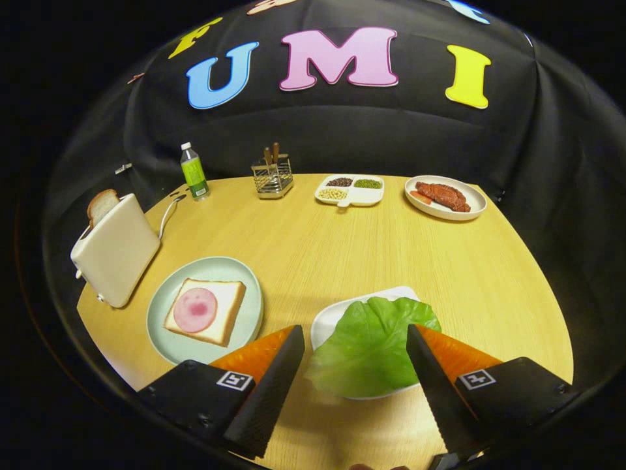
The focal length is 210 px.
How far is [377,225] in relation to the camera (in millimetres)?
404

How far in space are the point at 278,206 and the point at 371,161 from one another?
366 millimetres

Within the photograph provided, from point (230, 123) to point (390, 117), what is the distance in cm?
56.2

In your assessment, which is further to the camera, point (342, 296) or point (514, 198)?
point (514, 198)

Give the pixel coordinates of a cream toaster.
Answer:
(116, 251)

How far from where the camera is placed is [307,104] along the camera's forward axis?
0.57m

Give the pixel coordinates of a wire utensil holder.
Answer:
[272,176]

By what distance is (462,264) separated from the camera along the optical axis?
0.28 m

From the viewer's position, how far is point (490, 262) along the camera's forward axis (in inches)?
10.58

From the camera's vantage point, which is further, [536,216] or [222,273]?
[536,216]

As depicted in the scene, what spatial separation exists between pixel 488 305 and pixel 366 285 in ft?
0.60

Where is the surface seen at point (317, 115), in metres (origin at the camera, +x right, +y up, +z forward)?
(-0.010, 0.438, 0.588)

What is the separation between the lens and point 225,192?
67.7cm

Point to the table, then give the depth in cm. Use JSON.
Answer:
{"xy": [354, 241], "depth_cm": 36.8}

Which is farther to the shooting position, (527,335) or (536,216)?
(536,216)

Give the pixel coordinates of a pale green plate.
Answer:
(162, 313)

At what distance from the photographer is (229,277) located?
312 millimetres

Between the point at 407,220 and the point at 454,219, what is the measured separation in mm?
102

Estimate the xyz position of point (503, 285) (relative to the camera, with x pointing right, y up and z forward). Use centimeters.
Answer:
(28.6, -8.9, 22.3)

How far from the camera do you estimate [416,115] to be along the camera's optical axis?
20.12 inches

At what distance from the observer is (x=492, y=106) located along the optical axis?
38.7 centimetres

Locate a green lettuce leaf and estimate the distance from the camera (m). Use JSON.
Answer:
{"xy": [367, 346], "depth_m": 0.163}

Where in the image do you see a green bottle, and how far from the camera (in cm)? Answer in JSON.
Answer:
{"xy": [194, 172], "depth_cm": 58.2}
